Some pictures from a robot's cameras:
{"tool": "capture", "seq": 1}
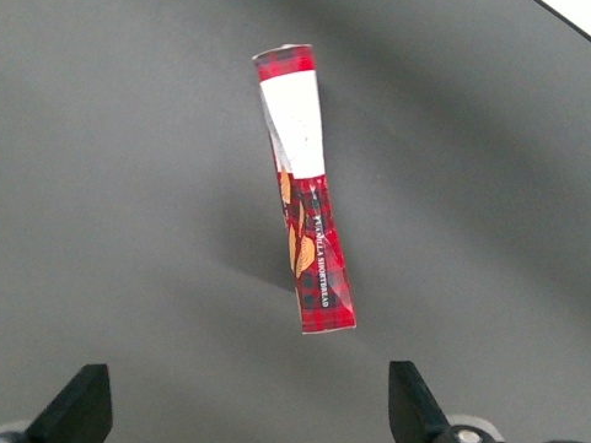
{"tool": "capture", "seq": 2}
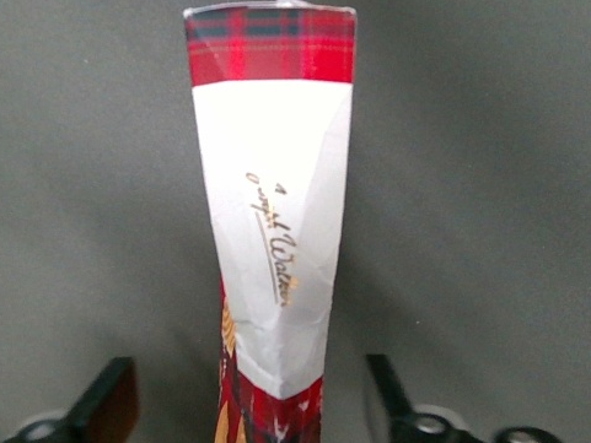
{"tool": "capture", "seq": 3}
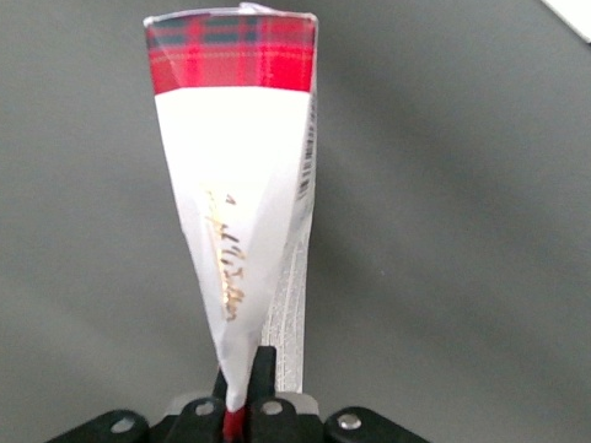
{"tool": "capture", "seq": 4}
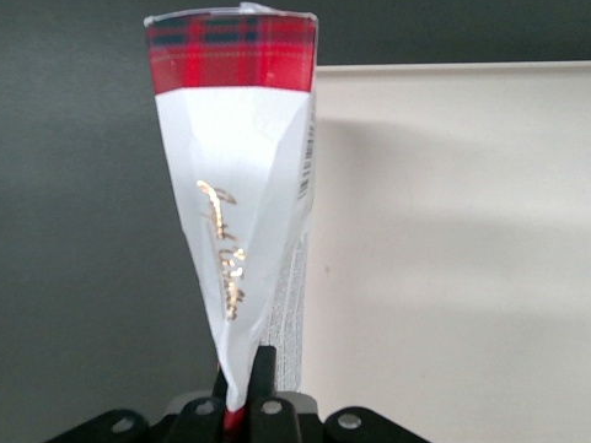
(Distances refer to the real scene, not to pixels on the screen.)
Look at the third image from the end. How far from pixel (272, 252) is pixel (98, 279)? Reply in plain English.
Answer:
Around 138mm.
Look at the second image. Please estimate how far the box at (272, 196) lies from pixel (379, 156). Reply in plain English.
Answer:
Straight line: 116mm.
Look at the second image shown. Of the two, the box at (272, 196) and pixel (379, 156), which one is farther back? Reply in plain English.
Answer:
I think pixel (379, 156).
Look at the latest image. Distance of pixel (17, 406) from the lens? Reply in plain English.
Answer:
It's about 327mm away.
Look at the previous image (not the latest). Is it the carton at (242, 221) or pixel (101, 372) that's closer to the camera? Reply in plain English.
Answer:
Closer: the carton at (242, 221)
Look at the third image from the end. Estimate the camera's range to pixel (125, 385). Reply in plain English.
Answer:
About 143mm from the camera.
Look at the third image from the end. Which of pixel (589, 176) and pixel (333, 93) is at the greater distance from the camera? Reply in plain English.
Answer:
I think pixel (589, 176).
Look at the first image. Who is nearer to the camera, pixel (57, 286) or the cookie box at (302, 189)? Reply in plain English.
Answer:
The cookie box at (302, 189) is closer.
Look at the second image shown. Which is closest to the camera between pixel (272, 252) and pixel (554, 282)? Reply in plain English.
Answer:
Pixel (272, 252) sits closer.
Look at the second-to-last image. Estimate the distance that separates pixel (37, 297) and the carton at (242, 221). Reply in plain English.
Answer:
About 285mm apart.
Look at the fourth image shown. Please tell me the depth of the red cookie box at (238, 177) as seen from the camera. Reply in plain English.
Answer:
Maybe 120mm.
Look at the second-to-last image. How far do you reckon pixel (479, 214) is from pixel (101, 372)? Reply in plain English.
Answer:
Looks like 295mm.
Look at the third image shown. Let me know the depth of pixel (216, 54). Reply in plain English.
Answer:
Somewhere near 117mm.
